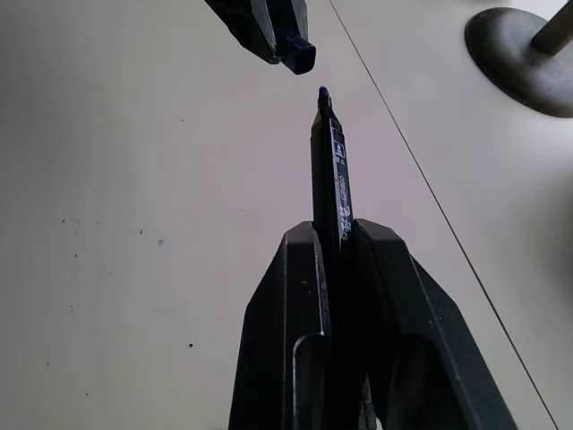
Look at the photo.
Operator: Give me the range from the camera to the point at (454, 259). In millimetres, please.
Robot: 267 mm.
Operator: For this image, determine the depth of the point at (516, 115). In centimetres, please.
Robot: 38.2 cm.
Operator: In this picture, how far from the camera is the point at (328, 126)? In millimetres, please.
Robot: 107 mm.
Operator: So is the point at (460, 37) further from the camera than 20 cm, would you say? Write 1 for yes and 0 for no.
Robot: 1
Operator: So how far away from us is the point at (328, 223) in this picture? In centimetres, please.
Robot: 9.0 cm.
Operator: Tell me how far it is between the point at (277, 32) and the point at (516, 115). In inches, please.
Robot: 14.1 in.
